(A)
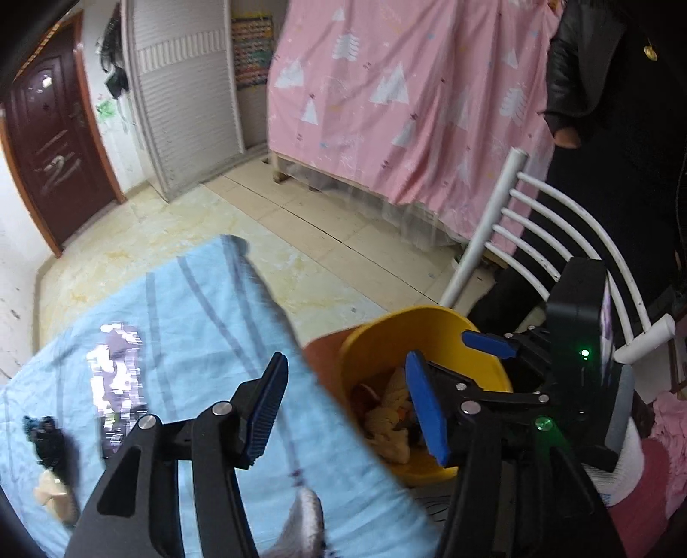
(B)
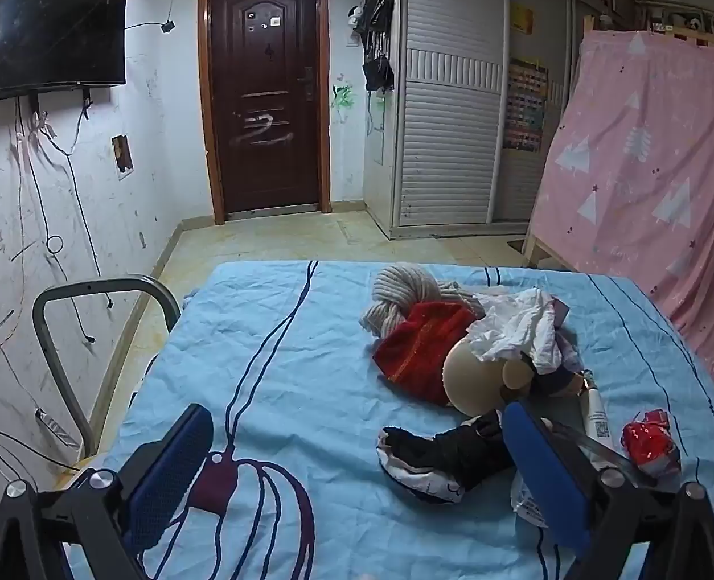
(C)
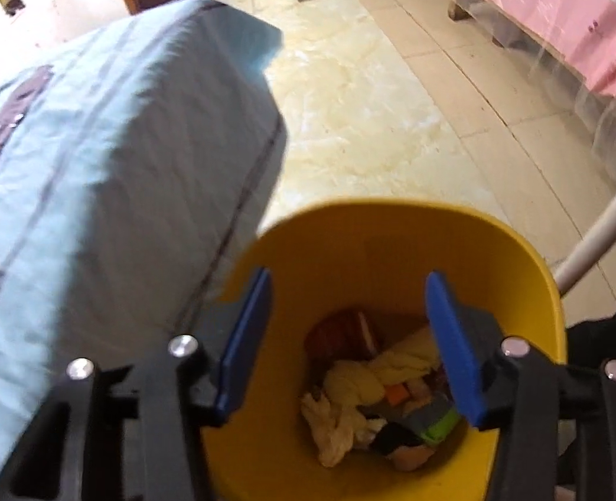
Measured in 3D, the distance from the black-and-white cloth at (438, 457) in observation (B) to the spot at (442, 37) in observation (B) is 2171mm.
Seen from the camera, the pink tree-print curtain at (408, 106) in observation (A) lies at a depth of 897mm.
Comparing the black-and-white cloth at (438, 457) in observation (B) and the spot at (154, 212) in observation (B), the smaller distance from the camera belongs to the black-and-white cloth at (438, 457) in observation (B).
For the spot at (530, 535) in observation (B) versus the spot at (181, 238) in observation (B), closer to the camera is the spot at (530, 535) in observation (B).
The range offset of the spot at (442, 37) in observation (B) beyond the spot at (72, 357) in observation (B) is 739mm.
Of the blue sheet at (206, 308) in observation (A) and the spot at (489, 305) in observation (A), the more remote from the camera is the spot at (489, 305) in observation (A).
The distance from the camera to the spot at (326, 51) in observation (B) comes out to 2019mm.
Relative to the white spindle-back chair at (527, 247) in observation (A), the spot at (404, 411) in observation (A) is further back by 106mm.
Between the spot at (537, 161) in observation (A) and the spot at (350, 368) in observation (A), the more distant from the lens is the spot at (537, 161) in observation (A).
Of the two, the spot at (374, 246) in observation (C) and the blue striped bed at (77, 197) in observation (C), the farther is the spot at (374, 246) in observation (C).
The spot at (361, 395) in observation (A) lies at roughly 441mm from the camera.
